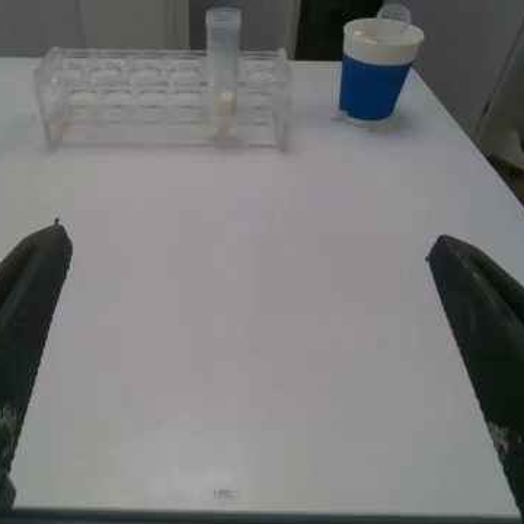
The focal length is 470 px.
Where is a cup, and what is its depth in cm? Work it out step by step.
Position in the image: (380, 48)
Edge pixels: (342, 70), (406, 74)
Span in the image = √((406 − 342)² + (74 − 70)²) = 64 px
Real span ≈ 6.3 cm
Depth = focal length × real span ÷ span in the image = 470 × 6.3 ÷ 64 = 46.3 cm
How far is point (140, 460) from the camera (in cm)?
24.7
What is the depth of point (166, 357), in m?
0.293
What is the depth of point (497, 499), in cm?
23.3
